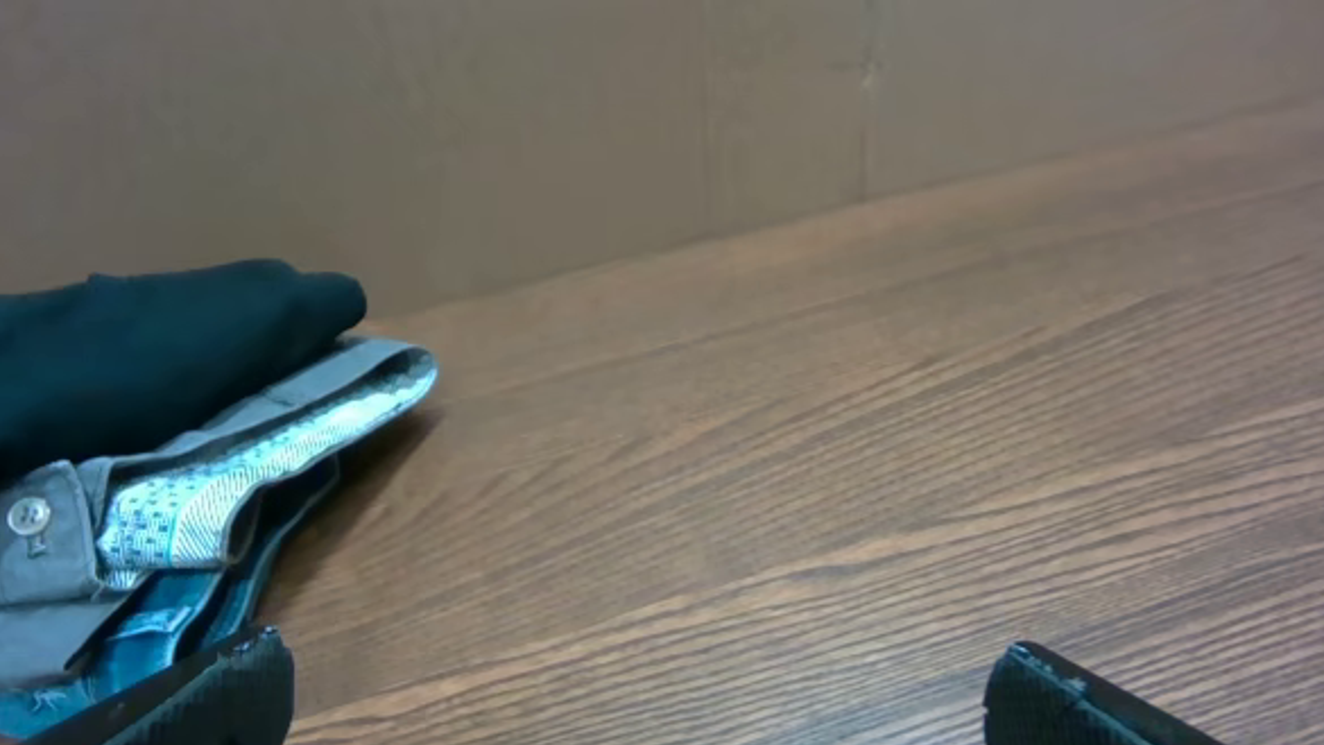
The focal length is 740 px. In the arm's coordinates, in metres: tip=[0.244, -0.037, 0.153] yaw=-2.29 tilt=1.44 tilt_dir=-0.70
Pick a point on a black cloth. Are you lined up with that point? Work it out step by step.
Black cloth: at (71, 372)
Where the gripper would land if lowered vertically: below the picture
Gap right in the picture ~ -0.246 m
Gap up in the picture ~ 0.196 m
Picture right, in the arm's axes = (cos(yaw), sin(yaw)) = (cos(-2.29), sin(-2.29)) = (-0.659, -0.752)
Picture up, in the arm's axes = (-sin(yaw), cos(yaw)) = (0.752, -0.659)
Move = gap right * picture right + gap up * picture up = -0.246 * (-0.659, -0.752) + 0.196 * (0.752, -0.659) = (0.310, 0.056) m
Target = tip + move = (0.244, -0.037) + (0.310, 0.056) = (0.554, 0.019) m
Length of the move = sqrt(0.310**2 + 0.056**2) = 0.315 m
Lined up (within 0.02 m)? 0.315 >= 0.02, so no
